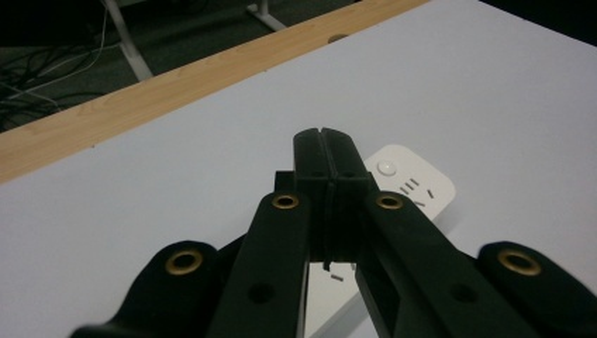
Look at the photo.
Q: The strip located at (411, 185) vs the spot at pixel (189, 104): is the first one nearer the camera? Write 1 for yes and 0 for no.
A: 1
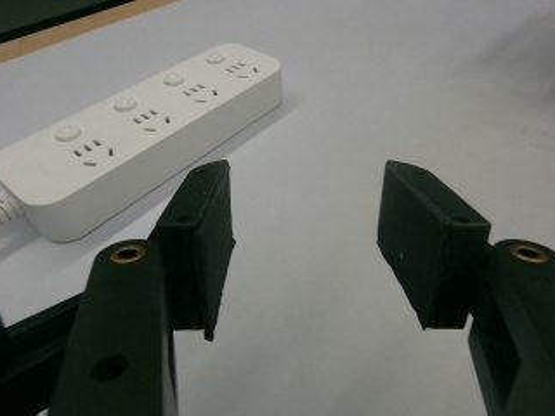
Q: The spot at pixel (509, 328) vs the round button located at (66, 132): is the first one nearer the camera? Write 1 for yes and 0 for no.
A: 1
